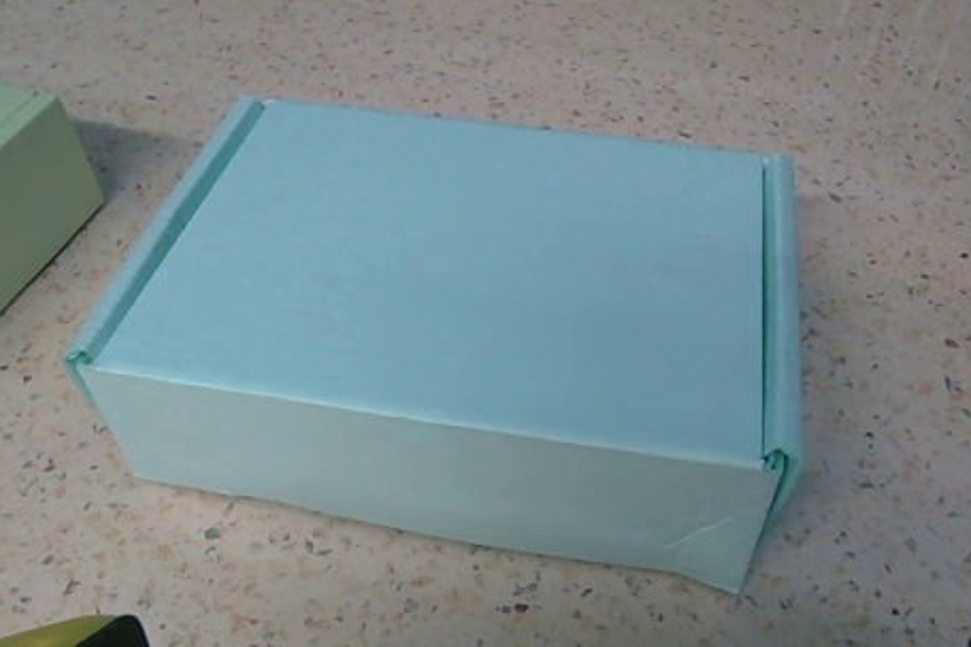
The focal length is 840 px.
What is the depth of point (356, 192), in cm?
21.0
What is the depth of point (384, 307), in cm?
18.5
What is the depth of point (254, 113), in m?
0.234
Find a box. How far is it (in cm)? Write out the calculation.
Position in the image: (492, 335)
Edge pixels: (129, 259), (797, 381)
Size in the image = √((797 − 129)² + (381 − 259)²) = 679 px
Physical size ≈ 15.3 cm
Distance = focal length × physical size / size in the image = 840 × 15.3 / 679 = 18.9 cm
